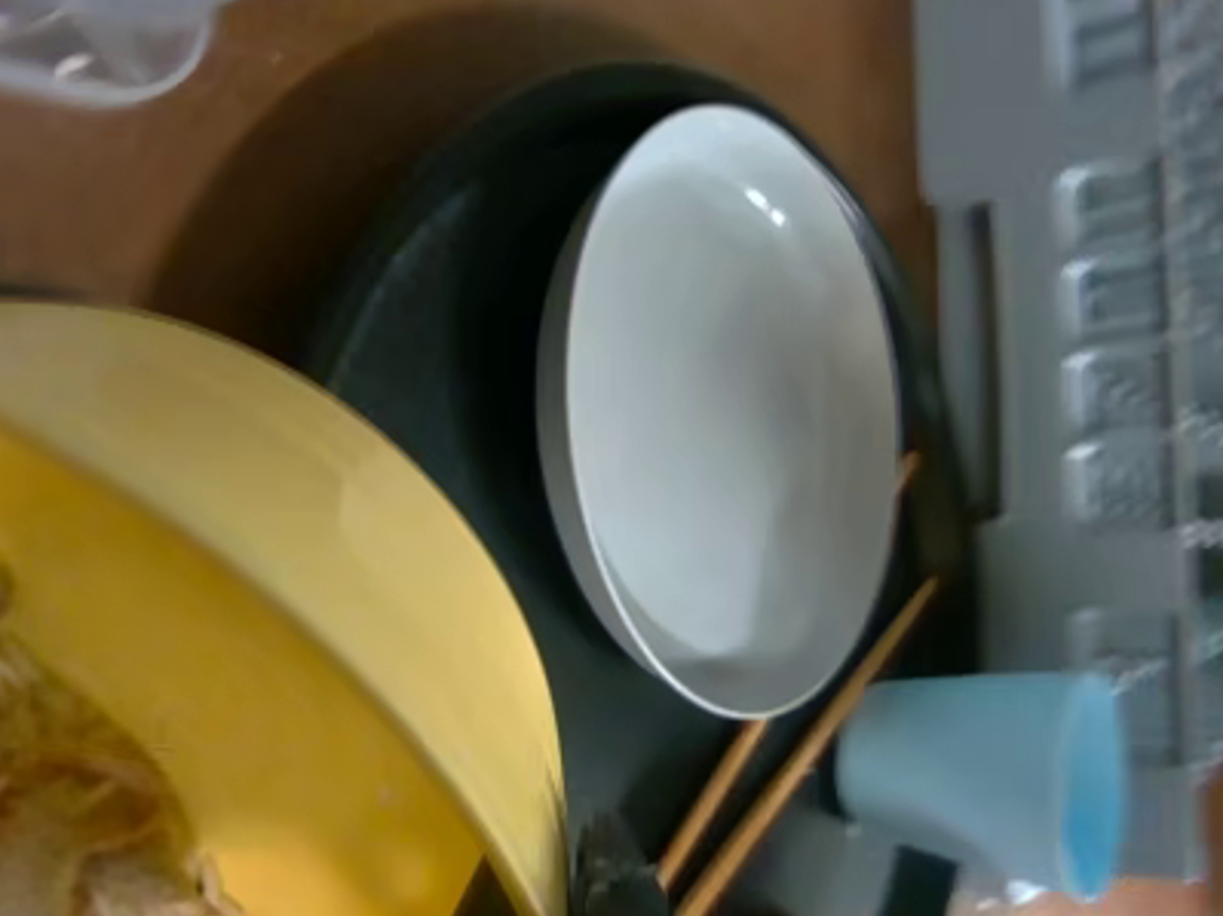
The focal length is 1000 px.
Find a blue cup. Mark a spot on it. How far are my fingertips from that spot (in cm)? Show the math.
Where the fingertips would meet: at (561, 866), depth ≈ 9.5 cm
Blue cup: at (982, 758), depth ≈ 33.6 cm
Ahead = object depth - fingertip depth = 33.6 - 9.5 = 24.1 cm
Right of the fingertips ≈ 14.0 cm
Down from the fingertips ≈ 4.9 cm
Total distance = sqrt(ahead^2 + right^2 + down^2) = sqrt(24.1^2 + 14.0^2 + 4.9^2) = 28.3 cm
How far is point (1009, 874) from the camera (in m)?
0.336
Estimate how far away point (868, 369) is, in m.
0.376
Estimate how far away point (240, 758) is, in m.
0.132
